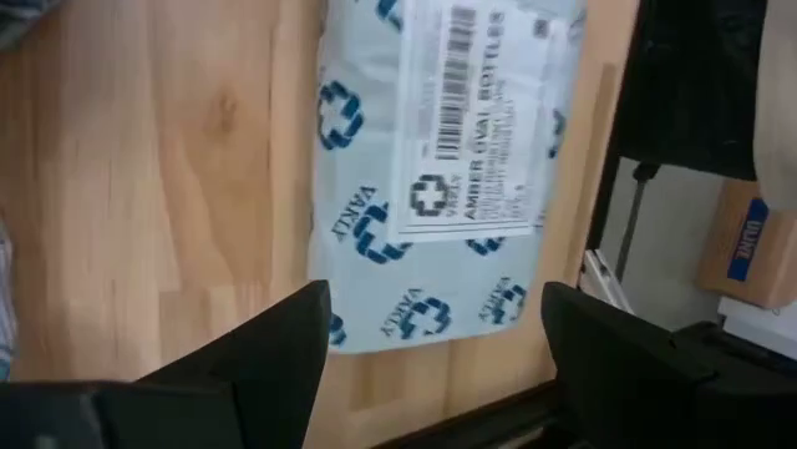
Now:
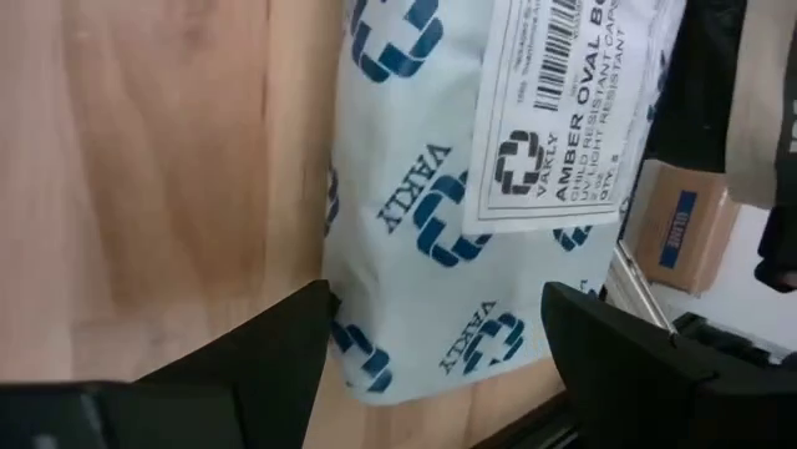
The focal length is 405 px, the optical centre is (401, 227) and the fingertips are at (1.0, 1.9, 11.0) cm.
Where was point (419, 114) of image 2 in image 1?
[353, 169]
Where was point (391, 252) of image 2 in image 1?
[340, 253]
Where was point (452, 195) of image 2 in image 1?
[378, 217]
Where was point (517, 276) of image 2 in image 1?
[438, 271]
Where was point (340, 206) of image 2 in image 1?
[314, 225]
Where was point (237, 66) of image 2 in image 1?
[251, 141]
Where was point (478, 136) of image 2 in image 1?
[394, 180]
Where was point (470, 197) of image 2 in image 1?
[391, 219]
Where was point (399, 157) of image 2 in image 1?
[342, 195]
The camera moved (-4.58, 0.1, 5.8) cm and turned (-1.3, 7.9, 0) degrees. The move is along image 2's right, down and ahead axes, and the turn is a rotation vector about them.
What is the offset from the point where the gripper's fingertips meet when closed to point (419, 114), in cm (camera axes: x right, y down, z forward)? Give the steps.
Match in image 1: (353, 169)
Lens distortion: small
Without the rotation = (353, 169) rotated by (1.3, -7.9, 0) degrees = (295, 158)
Shift in x = 295 - 419 = -124 px
Pixels from centre = 295 - 401 = -106 px
Depth = (focal length * move right - pixels from centre * move ahead) / shift = (405 * (-4.58) - (-106) * 5.8) / (-124) = (-1854.9 - (-614.8)) / (-124) = -1240.1 / (-124) = 10.0 cm
Right of the camera = (x - centre x) * depth / focal length = (419 - 401) * 10.0 / 405 = 0.4 cm
Down from the camera = (y - centre y) * depth / focal length = (114 - 227) * 10.0 / 405 = -2.8 cm
From the fingertips = (right, down, depth) - fingertips = (0.4, -2.8, 10.0) - (1.0, 1.9, 11.0) = (-0.6, -4.7, -1.0) cm
Between the fingers? no
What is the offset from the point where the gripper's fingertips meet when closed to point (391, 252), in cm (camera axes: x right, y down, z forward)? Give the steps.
Match in image 1: (340, 253)
Lens distortion: small
Without the rotation = (340, 253) rotated by (1.3, -7.9, 0) degrees = (281, 244)
Shift in x = 281 - 391 = -110 px
Pixels from centre = 281 - 401 = -120 px
Depth = (focal length * move right - pixels from centre * move ahead) / shift = (405 * (-4.58) - (-120) * 5.8) / (-110) = (-1854.9 - (-696)) / (-110) = -1158.9 / (-110) = 10.5 cm
Right of the camera = (x - centre x) * depth / focal length = (391 - 401) * 10.5 / 405 = -0.3 cm
Down from the camera = (y - centre y) * depth / focal length = (252 - 227) * 10.5 / 405 = 0.6 cm
From the fingertips = (right, down, depth) - fingertips = (-0.3, 0.6, 10.5) - (1.0, 1.9, 11.0) = (-1.3, -1.3, -0.5) cm
Between the fingers? maybe
